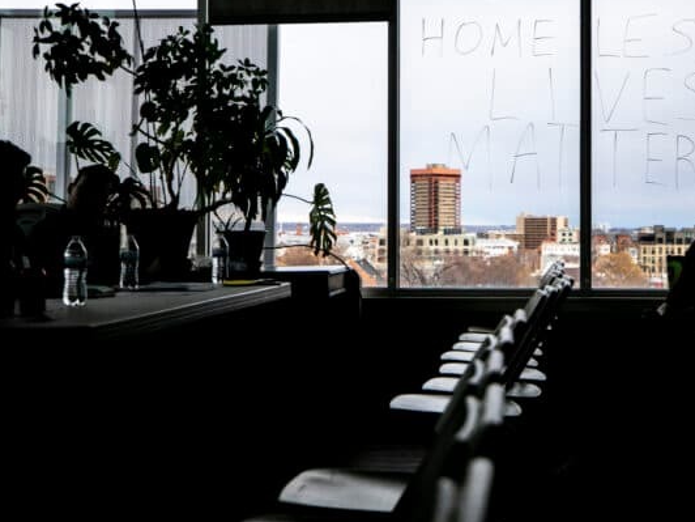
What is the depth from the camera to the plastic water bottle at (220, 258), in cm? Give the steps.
Edge pixels: (220, 232), (220, 284)
Real span across the view ≈ 22.9 cm
Span in pixels = 284 - 232 = 52 px
Focal length ≈ 1000 px
Depth = focal length × real span / span in pixels = 1000 × 22.9 / 52 = 440.4 cm
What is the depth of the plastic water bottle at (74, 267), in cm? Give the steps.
Edge pixels: (75, 235), (74, 307)
Real span across the view ≈ 20.1 cm
Span in pixels = √((75 - 74)² + (307 - 235)²) = 72 px
Depth = focal length × real span / span in pixels = 1000 × 20.1 / 72 = 279.2 cm
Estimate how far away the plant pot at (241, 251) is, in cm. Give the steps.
Edge pixels: (244, 228), (244, 279)
Real span across the view ≈ 22.2 cm
Span in pixels = 279 - 228 = 51 px
Depth = focal length × real span / span in pixels = 1000 × 22.2 / 51 = 435.3 cm
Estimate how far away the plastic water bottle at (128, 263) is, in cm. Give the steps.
Edge pixels: (126, 229), (125, 290)
Real span across the view ≈ 22.5 cm
Span in pixels = √((126 - 125)² + (290 - 229)²) = 61 px
Depth = focal length × real span / span in pixels = 1000 × 22.5 / 61 = 368.9 cm
